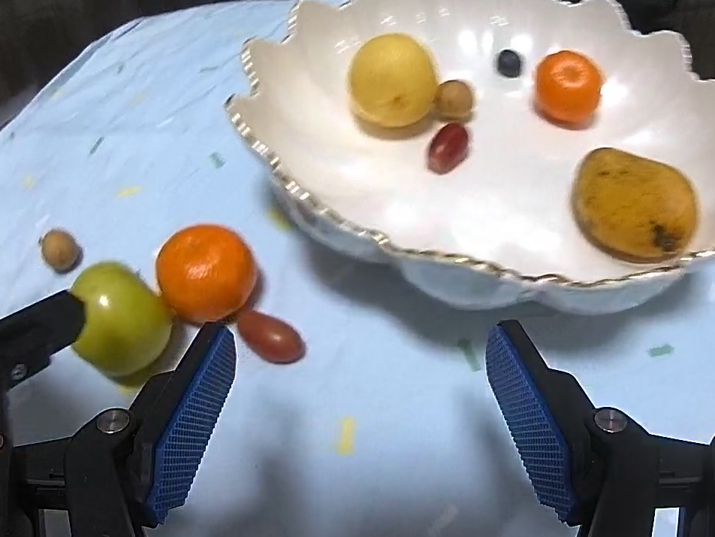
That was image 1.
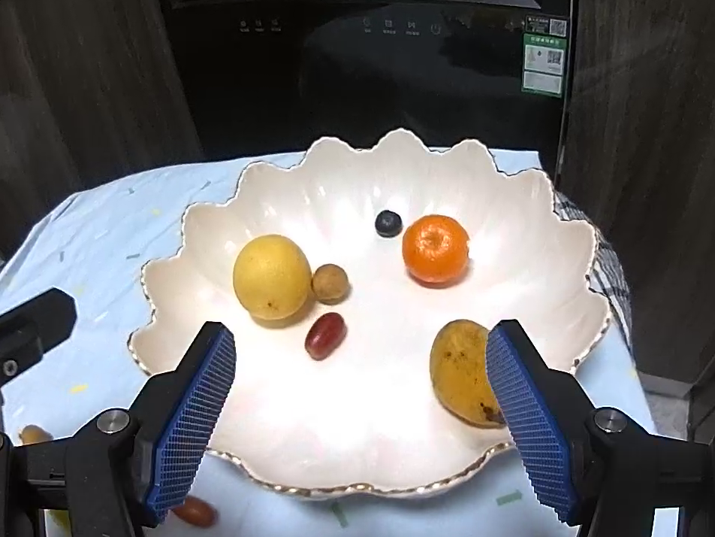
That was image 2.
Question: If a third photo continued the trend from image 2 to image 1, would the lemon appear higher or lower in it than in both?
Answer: higher

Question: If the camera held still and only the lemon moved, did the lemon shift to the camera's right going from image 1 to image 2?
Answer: no

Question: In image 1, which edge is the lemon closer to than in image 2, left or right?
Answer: right

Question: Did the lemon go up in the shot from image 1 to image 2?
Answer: no

